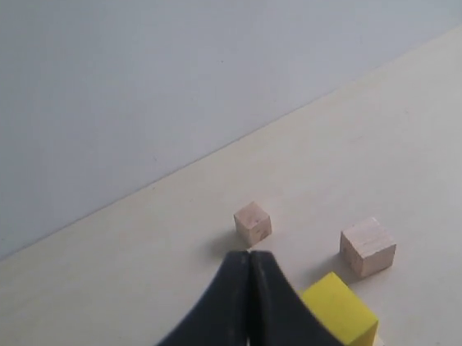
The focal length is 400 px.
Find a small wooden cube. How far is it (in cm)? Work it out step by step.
Position in the image: (368, 247)
Edge pixels: (356, 224), (379, 271)
Apparent size = √((379 − 356)² + (271 − 224)²) = 52 px
True size ≈ 6.7 cm
Distance from the camera = focal length × true size / apparent size = 400 × 6.7 / 52 = 51.5 cm
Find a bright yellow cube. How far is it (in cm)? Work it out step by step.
Position in the image: (331, 302)
Edge pixels: (314, 284), (373, 344)
Apparent size = √((373 − 314)² + (344 − 284)²) = 84 px
True size ≈ 7.7 cm
Distance from the camera = focal length × true size / apparent size = 400 × 7.7 / 84 = 36.7 cm
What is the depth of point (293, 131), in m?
0.763
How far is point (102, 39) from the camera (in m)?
0.527
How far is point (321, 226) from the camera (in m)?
0.600
